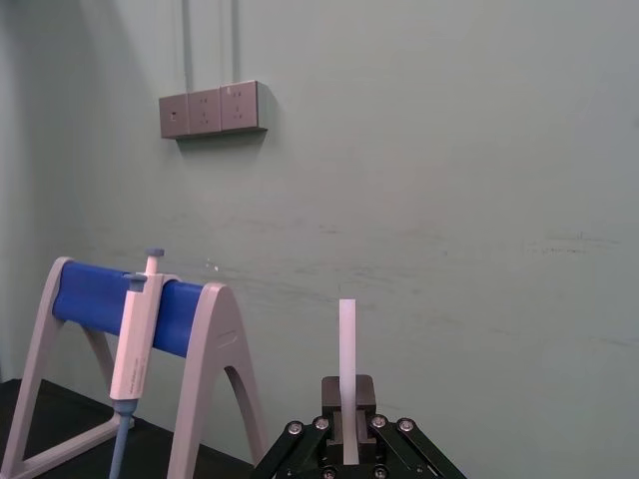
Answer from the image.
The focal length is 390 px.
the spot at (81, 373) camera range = 1.18 metres
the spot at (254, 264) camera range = 0.82 metres
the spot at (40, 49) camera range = 1.09 metres
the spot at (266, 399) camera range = 0.85 metres
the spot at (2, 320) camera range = 1.35 metres
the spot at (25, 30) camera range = 1.11 metres
